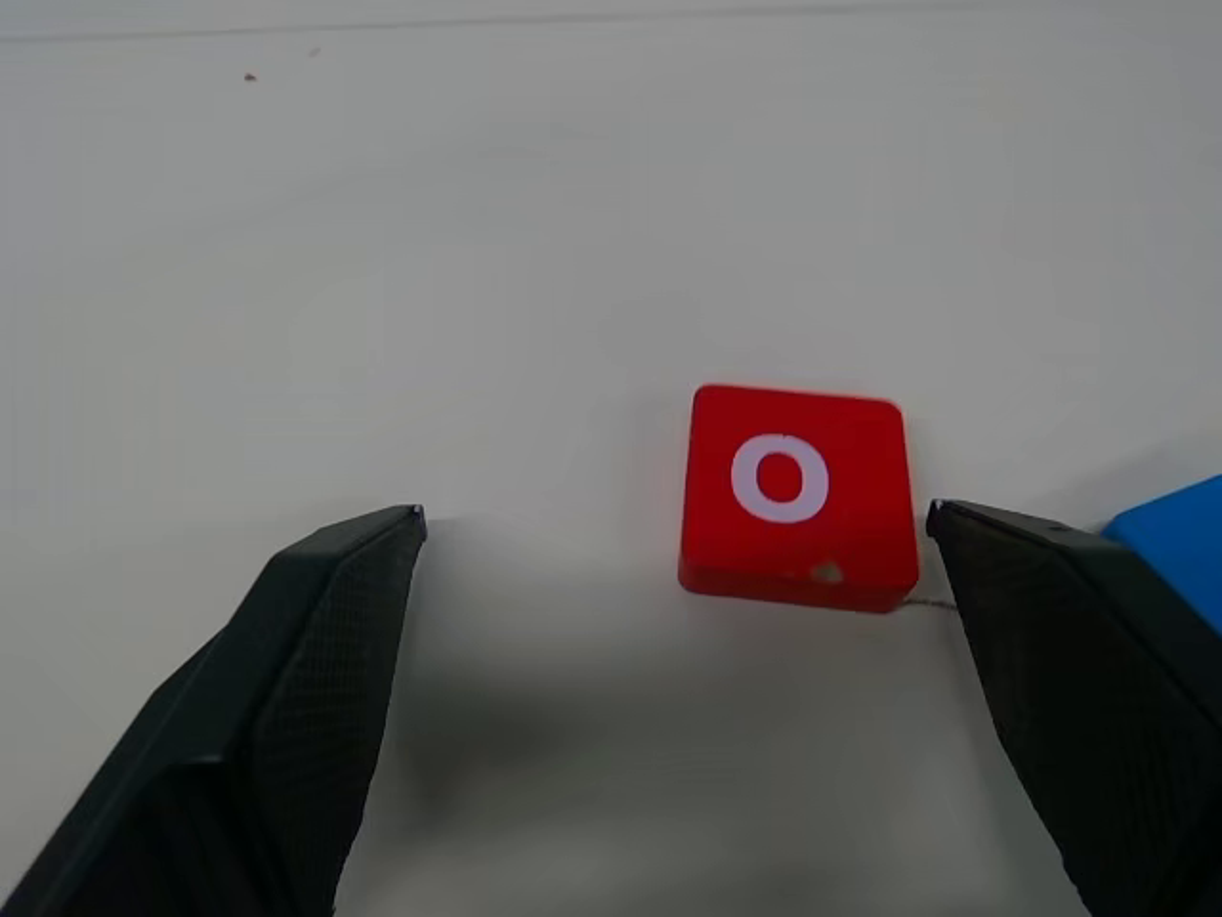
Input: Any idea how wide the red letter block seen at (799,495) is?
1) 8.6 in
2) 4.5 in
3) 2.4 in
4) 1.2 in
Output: 4
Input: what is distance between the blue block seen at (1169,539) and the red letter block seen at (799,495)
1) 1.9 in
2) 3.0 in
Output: 1
